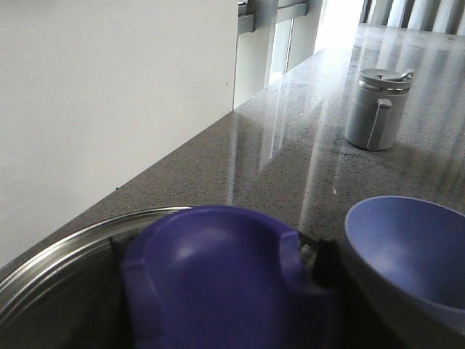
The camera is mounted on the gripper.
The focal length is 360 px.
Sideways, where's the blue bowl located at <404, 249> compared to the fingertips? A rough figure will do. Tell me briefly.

186mm to the right or so.

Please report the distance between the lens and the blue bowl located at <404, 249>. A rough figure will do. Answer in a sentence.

I'd estimate 385mm.

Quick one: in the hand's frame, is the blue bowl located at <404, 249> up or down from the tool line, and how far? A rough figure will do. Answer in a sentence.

Go 152mm down.

